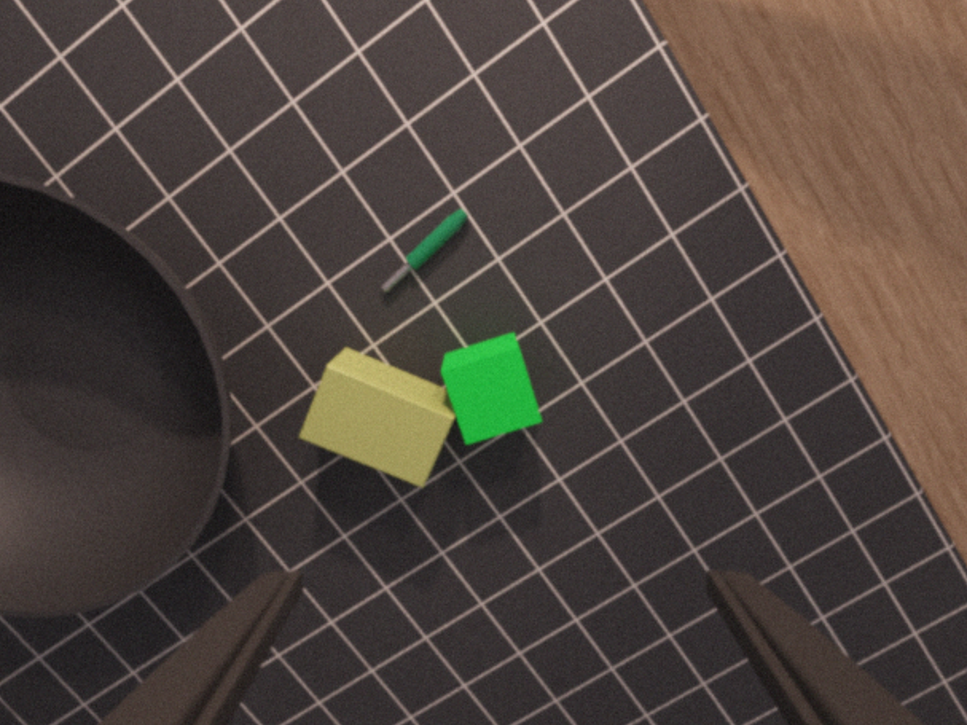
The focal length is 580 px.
- hmm, the plug @ (x=429, y=246)... left of my hand or right?
= left
- hmm, the bowl @ (x=80, y=405)... left of my hand or right?
= left
- hmm, the block @ (x=379, y=416)... left of my hand or right?
= left
- hmm, the point at (x=59, y=281)... left of my hand or right?
= left
- hmm, the point at (x=364, y=228)... left of my hand or right?
= left
- hmm, the point at (x=564, y=411)... left of my hand or right?
= right
- Which way, up or down in its own camera frame, should the end effector shift to point directly at the plug @ (x=429, y=246)?
= up
